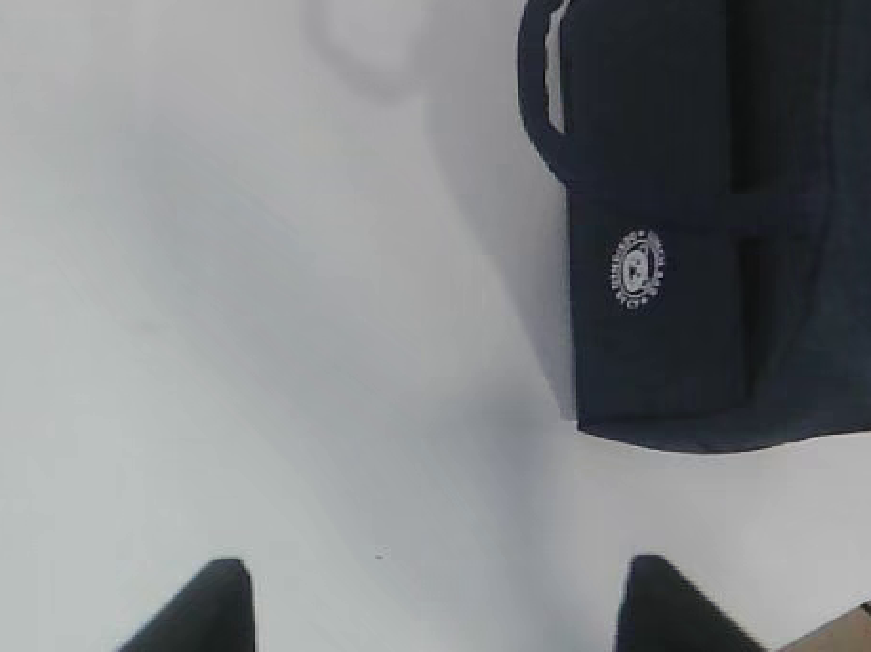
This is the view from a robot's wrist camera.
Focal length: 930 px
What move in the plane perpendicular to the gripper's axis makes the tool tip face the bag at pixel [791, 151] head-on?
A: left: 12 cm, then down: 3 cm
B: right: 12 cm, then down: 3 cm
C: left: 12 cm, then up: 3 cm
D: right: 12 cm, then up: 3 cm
D: right: 12 cm, then up: 3 cm
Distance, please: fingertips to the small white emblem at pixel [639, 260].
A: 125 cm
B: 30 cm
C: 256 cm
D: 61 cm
B: 30 cm
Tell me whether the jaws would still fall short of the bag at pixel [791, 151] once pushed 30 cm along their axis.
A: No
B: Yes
A: No
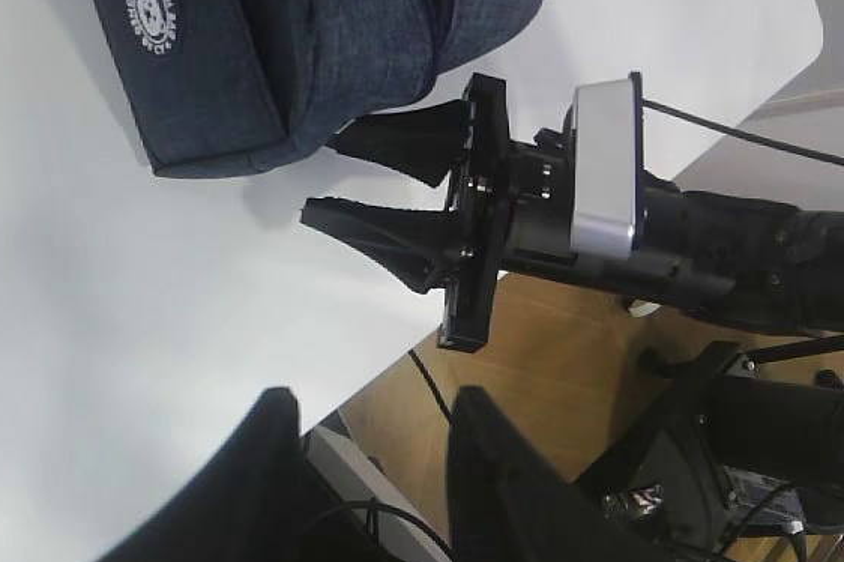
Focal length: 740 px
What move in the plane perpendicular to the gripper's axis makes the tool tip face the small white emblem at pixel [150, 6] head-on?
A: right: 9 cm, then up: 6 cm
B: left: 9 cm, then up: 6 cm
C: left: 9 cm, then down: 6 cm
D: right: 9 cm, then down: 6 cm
B: left: 9 cm, then up: 6 cm
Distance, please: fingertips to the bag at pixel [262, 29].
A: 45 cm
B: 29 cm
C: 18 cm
C: 18 cm
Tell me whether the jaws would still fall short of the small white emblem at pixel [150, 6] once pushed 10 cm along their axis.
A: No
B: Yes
B: Yes
